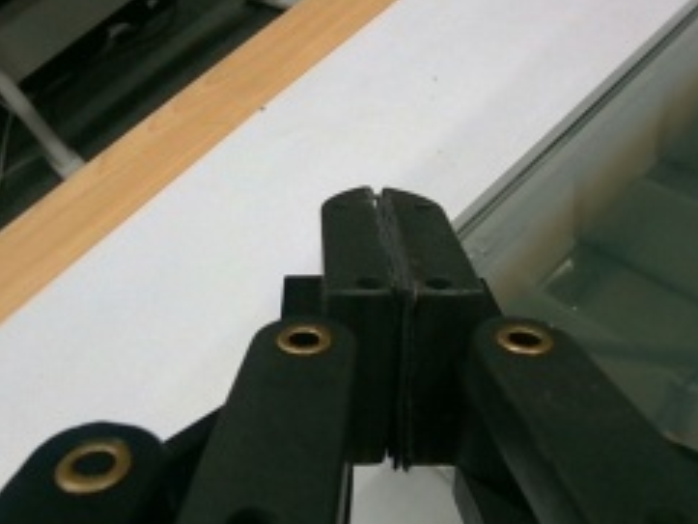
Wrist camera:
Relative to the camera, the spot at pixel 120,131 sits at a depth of 1.630 meters.
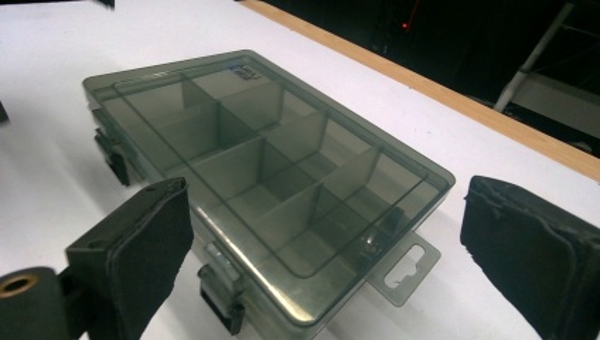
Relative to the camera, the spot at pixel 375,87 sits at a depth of 0.355 meters.
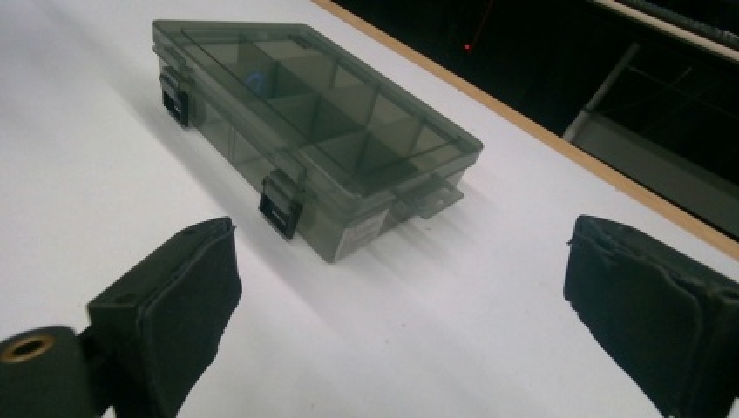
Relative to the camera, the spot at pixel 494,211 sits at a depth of 0.287 meters.
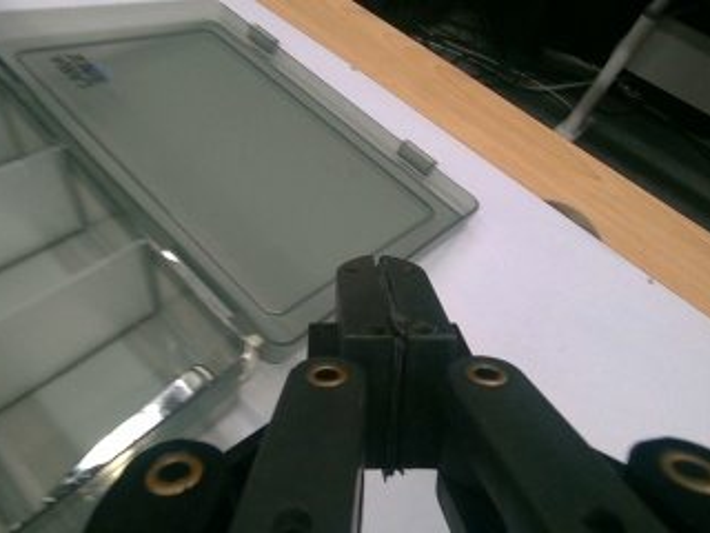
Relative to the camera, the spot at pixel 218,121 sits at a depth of 0.237 meters.
